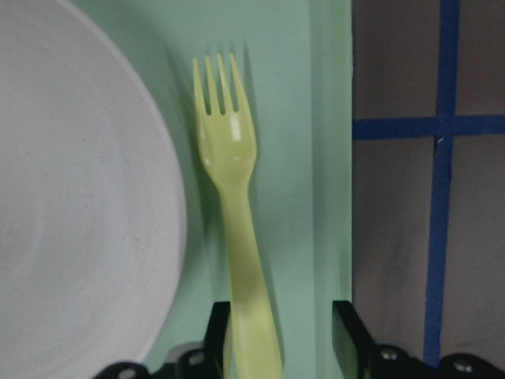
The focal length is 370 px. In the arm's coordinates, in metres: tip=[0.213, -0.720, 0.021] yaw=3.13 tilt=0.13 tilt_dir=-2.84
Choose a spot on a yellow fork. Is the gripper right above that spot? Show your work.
Yellow fork: at (226, 140)
Spot straight below the gripper: (274, 306)
Offset right in the picture ≈ -0.021 m
Offset up in the picture ≈ 0.081 m
Picture right, in the arm's axes = (cos(yaw), sin(yaw)) = (cos(3.13), sin(3.13)) = (-1.000, 0.012)
Picture up, in the arm's axes = (-sin(yaw), cos(yaw)) = (-0.012, -1.000)
Move = offset right * picture right + offset up * picture up = -0.021 * (-1.000, 0.012) + 0.081 * (-0.012, -1.000) = (0.020, -0.081) m
Goal = tip + move = (0.213, -0.720) + (0.020, -0.081) = (0.233, -0.801) m
Length of the move = sqrt(0.020^2 + (-0.081)^2) = 0.083 m
Lined up (within 0.02 m)? 0.083 >= 0.02, so no
